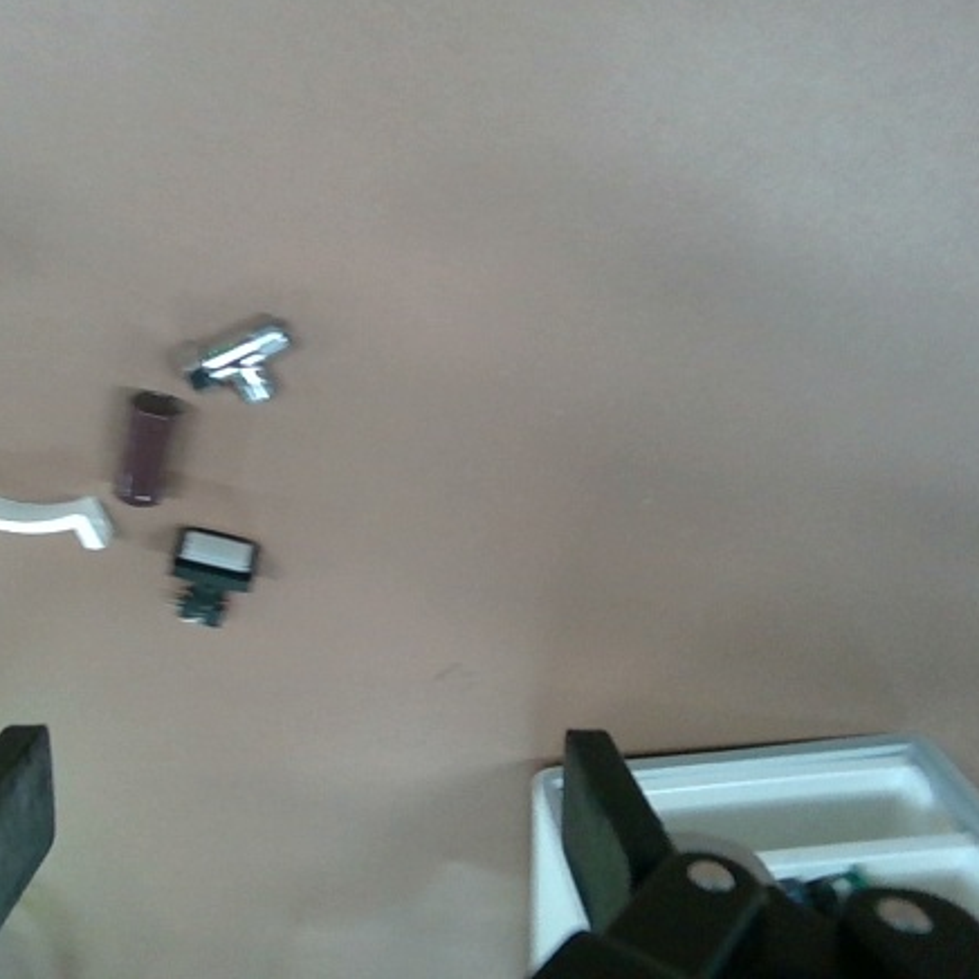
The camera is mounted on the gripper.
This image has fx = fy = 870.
[INFO] can see the brown cylinder: Yep
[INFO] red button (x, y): Not visible
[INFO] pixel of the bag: Not in the image
